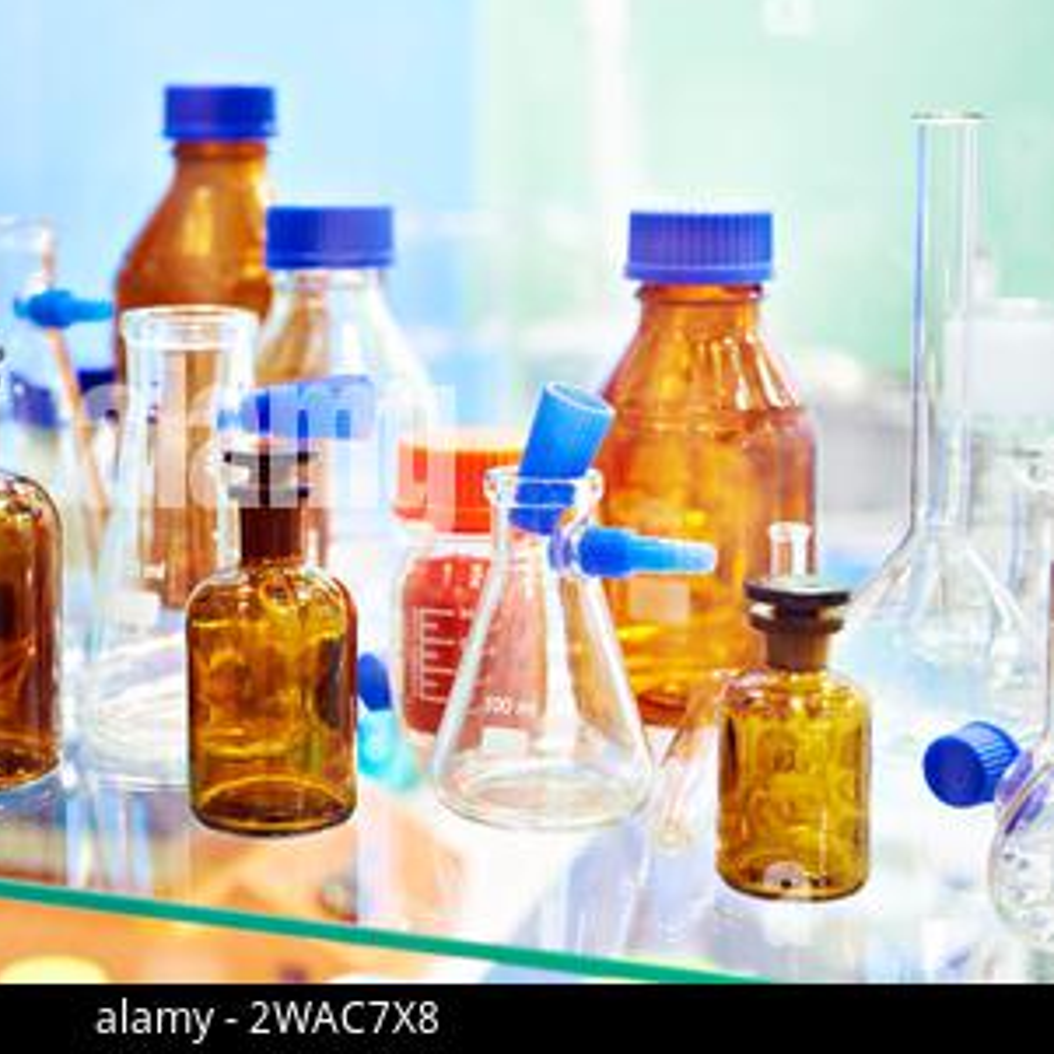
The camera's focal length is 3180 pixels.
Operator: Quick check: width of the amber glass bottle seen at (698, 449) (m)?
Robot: 0.073 m
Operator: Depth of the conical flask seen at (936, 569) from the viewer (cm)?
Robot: 110.6 cm
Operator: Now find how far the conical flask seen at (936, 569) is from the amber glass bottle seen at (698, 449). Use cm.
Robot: 9.2 cm
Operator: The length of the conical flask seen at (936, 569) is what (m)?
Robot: 0.223 m
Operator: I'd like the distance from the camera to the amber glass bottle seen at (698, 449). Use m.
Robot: 1.115 m
